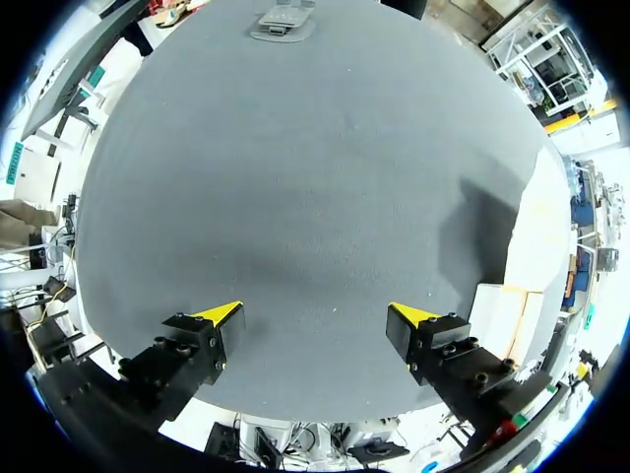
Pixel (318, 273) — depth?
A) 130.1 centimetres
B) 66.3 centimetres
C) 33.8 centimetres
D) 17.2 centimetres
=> D
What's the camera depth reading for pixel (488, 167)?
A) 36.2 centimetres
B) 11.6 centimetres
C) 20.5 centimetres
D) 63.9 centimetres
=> C
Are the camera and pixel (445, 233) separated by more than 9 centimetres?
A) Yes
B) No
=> A
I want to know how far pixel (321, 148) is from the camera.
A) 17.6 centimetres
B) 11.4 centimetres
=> A
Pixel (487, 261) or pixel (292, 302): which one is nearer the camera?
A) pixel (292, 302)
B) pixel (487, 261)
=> A
